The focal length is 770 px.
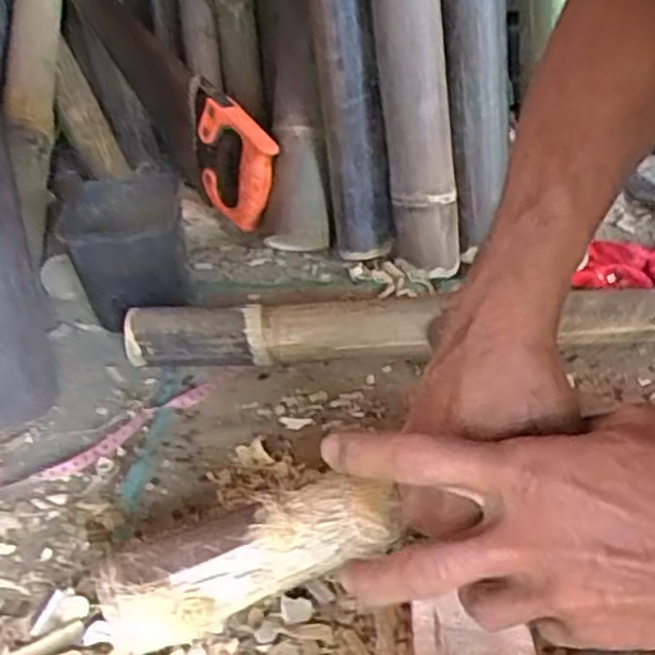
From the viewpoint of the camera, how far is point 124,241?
69.7 cm

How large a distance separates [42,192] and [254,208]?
0.795 ft

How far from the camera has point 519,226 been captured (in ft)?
1.11

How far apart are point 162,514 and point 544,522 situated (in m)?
0.37

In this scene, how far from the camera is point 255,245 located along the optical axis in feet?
2.89

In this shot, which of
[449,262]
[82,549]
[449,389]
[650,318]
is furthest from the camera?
[449,262]

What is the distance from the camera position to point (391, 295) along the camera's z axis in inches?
31.71

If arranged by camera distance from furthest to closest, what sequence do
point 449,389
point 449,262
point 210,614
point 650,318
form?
point 449,262 > point 650,318 > point 210,614 > point 449,389

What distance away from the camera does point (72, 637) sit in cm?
52.2

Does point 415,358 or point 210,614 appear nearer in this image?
point 210,614

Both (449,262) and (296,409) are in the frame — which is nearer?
(296,409)

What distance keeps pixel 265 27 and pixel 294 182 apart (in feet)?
1.02

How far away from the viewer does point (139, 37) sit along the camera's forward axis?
0.89 metres

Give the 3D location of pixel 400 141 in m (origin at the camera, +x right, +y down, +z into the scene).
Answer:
(0.073, -0.186, 0.768)

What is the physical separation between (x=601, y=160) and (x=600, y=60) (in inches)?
1.64

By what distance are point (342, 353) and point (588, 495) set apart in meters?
0.42

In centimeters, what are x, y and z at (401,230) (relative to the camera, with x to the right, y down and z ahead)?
(7.7, -10.1, 79.4)

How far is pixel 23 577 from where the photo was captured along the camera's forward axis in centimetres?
56.9

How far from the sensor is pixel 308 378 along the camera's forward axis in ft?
2.35

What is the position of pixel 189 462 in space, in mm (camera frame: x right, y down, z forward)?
(-112, 109, 628)

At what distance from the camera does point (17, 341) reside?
2.110ft

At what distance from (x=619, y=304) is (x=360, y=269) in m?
0.28
